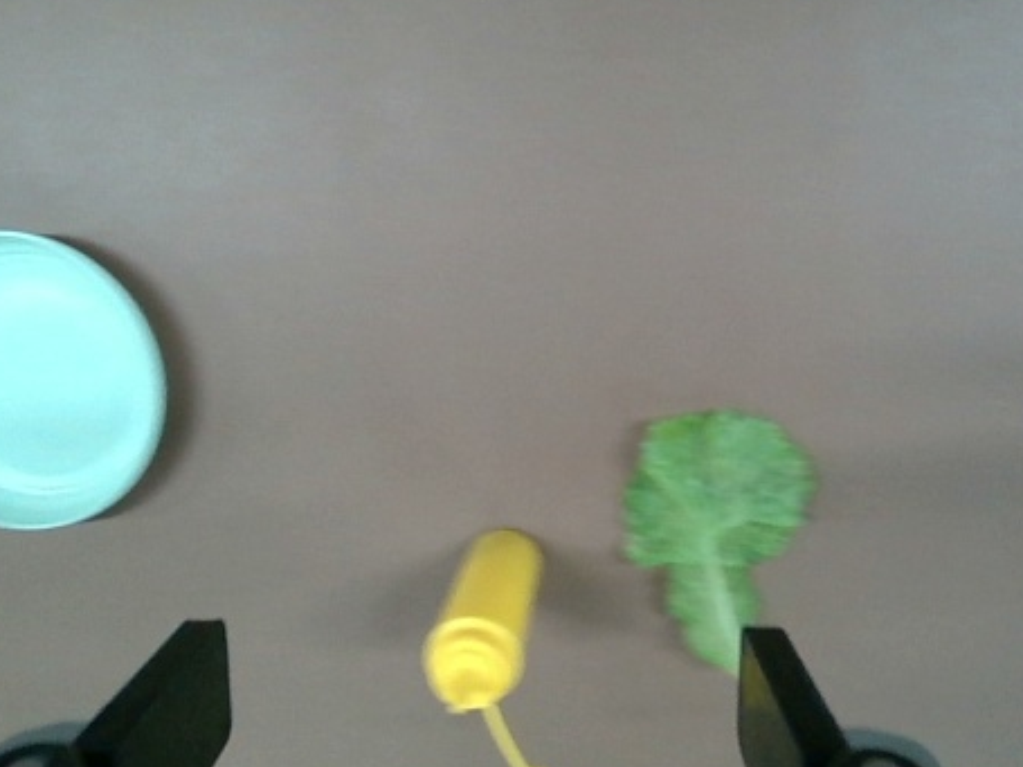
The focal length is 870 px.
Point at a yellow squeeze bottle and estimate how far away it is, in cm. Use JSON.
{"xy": [477, 639], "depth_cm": 43.6}
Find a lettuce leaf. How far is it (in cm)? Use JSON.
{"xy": [720, 489], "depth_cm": 54.3}
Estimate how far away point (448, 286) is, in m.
0.556
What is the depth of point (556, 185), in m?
0.541
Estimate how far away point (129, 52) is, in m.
0.551
